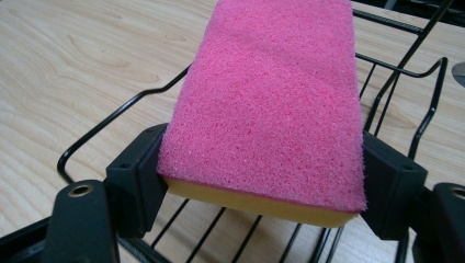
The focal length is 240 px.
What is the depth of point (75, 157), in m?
0.179
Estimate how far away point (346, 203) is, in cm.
7.2
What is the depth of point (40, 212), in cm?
15.5
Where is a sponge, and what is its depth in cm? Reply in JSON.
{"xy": [260, 156], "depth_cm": 7.9}
